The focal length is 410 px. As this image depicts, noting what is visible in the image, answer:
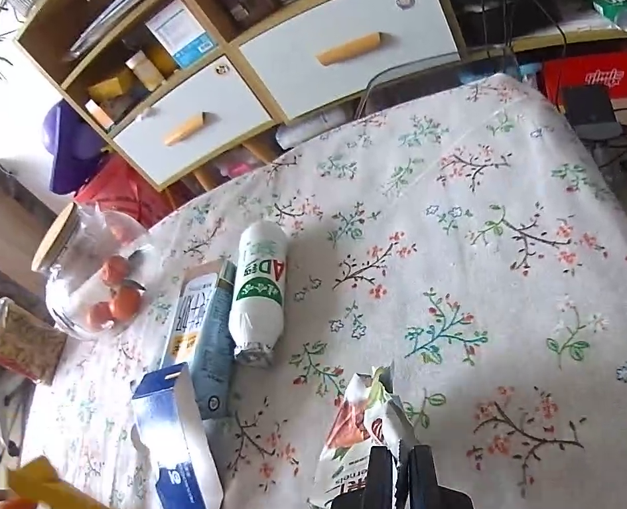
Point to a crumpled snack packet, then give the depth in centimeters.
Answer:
(362, 432), 13.5 centimeters

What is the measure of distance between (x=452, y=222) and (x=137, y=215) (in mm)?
1026

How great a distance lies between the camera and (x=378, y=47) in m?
0.678

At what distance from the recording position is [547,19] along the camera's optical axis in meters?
0.583

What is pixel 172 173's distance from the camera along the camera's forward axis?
0.970m

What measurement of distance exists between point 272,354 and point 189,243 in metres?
0.219

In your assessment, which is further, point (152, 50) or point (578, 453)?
point (152, 50)

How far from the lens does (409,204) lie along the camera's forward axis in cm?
29.2

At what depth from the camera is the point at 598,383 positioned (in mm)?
149

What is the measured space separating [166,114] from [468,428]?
0.876 m

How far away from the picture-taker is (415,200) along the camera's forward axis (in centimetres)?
29.1

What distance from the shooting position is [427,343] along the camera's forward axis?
0.214 metres

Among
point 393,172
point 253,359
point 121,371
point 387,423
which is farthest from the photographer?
point 121,371

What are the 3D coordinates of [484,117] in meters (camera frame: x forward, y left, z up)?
(0.314, -0.135, 0.123)

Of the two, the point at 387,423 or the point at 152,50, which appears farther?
the point at 152,50

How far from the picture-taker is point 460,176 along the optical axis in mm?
282

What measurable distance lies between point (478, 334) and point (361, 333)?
0.072 metres

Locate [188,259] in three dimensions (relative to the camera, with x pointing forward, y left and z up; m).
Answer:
(0.415, 0.130, -0.001)
